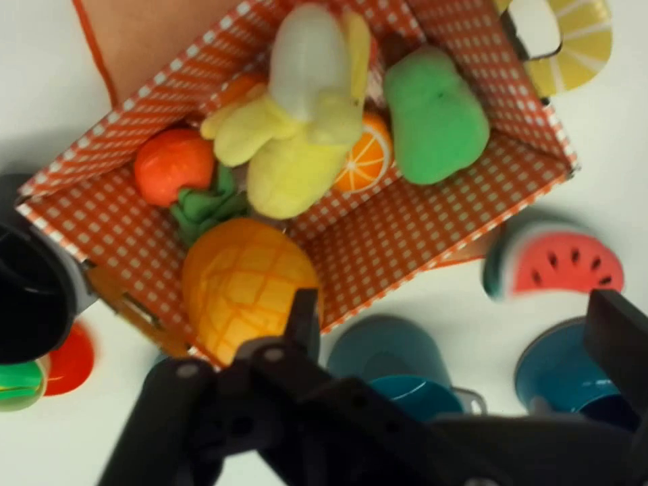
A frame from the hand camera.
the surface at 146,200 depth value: 34 cm
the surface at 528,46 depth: 25 cm
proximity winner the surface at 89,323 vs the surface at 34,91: The surface at 34,91
